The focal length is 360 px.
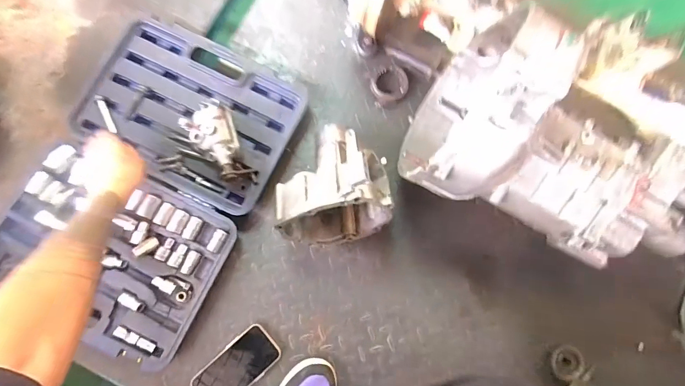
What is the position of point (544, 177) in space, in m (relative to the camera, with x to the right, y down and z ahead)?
(0.296, -0.022, 0.541)

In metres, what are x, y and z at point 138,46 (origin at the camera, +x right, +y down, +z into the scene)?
(-0.387, -0.278, 0.671)

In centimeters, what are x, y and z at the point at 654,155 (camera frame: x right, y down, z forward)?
(46.2, -5.5, 55.2)

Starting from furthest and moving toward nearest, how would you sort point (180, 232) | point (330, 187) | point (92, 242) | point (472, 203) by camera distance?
point (472, 203) > point (180, 232) > point (330, 187) > point (92, 242)

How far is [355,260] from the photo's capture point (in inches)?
26.16

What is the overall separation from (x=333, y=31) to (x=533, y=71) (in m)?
0.427

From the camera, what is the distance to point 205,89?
0.681m

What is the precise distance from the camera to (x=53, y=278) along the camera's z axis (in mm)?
332

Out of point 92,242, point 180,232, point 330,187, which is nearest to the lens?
point 92,242

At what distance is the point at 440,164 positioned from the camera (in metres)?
0.492

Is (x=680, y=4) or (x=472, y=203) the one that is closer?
(x=472, y=203)

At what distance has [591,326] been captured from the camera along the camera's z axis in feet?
2.177

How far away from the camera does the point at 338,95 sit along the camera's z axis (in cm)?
71.5

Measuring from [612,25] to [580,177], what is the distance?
0.727 feet

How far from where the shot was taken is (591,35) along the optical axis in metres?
0.557

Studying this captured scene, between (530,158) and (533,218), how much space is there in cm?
10.1

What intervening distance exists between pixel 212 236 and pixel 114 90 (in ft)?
1.104

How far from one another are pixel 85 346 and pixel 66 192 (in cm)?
26.7

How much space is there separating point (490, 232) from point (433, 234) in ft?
0.346

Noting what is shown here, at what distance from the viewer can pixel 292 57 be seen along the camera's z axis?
0.725 m

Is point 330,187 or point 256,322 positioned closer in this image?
point 330,187

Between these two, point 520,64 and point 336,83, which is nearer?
point 520,64

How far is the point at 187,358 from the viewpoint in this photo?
0.620 metres
